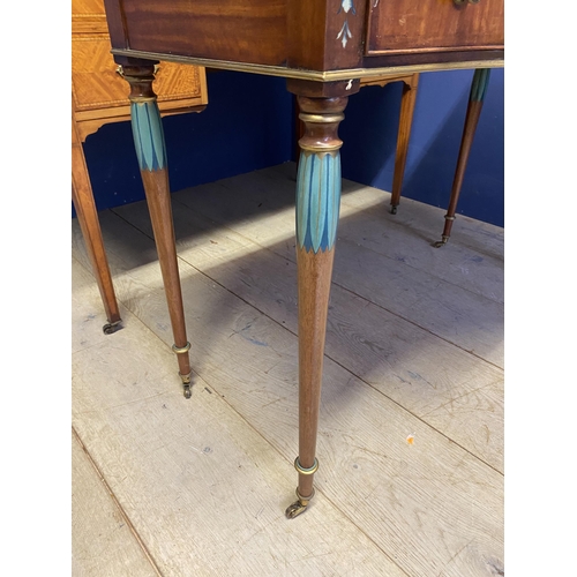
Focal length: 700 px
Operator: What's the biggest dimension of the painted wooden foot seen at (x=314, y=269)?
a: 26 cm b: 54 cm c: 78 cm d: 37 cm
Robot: b
